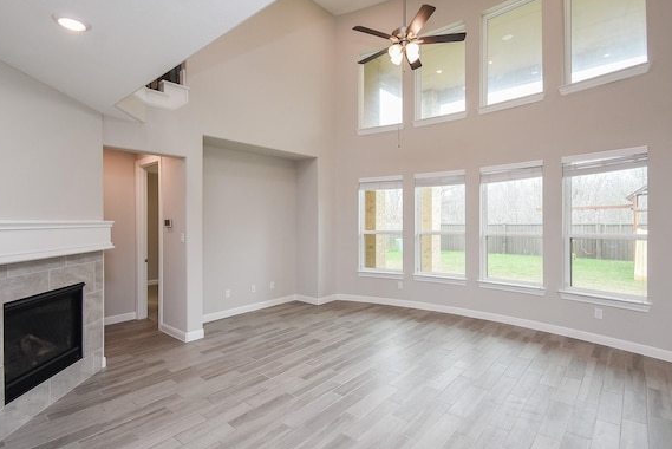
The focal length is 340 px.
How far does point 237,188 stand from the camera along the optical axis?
538 cm

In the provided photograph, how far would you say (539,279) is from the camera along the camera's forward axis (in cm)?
476

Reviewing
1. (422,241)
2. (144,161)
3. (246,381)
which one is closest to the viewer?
(246,381)

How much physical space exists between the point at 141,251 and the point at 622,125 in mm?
6372

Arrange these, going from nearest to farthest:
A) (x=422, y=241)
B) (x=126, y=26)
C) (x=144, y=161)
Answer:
(x=126, y=26) → (x=144, y=161) → (x=422, y=241)

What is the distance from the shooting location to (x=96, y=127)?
320cm

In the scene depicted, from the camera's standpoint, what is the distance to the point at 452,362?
3.58 meters

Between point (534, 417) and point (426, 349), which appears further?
point (426, 349)

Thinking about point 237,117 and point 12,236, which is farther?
point 237,117

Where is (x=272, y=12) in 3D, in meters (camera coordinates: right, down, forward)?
(-0.98, -3.22, 5.22)

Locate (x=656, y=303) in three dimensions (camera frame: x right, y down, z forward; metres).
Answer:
(3.42, 0.85, 3.79)

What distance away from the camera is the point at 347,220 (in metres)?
6.27

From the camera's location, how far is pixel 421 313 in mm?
5396

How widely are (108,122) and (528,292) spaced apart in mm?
5479

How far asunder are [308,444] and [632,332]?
387 cm

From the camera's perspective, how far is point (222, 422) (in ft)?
8.08

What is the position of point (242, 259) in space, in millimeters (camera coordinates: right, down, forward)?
(-1515, 566, 5439)

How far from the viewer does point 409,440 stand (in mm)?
2291

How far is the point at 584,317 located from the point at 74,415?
5339 mm

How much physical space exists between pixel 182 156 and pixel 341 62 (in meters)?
3.67

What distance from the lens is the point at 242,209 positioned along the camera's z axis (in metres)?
5.44

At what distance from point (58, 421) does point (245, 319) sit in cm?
271

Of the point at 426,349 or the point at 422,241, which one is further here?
the point at 422,241
